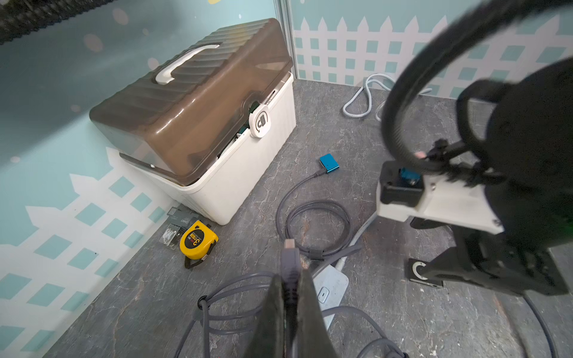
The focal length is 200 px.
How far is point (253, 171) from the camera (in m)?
0.409
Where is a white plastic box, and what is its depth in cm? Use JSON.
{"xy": [215, 195], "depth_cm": 32.9}
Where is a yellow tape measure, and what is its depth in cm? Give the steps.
Position in the image: (200, 239)
Edge pixels: (182, 235), (207, 255)
Apparent size = sqrt((207 - 182)^2 + (255 - 235)^2) = 32 px
Actual size: about 5.8 cm
Distance from the camera = focal length * actual size / apparent size = 200 * 5.8 / 32 = 36.2 cm
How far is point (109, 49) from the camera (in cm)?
31.6
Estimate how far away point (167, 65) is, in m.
0.352
